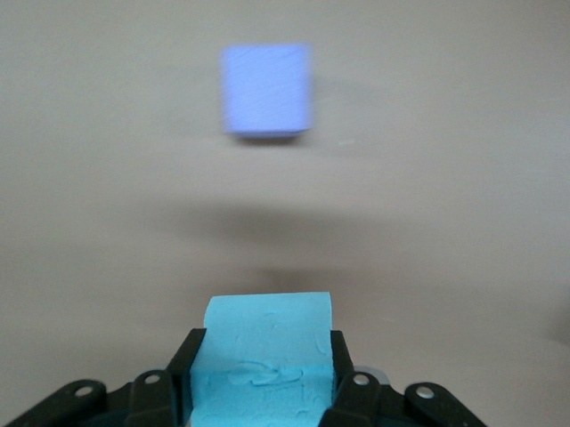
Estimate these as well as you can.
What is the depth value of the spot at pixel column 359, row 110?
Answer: 30.2 cm.
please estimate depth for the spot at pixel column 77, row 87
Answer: 28.8 cm.
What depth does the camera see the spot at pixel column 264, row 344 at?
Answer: 13.9 cm.
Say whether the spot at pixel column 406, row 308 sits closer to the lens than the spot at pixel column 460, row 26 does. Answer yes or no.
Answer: No.
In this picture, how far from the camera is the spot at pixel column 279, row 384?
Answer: 12.5 cm.
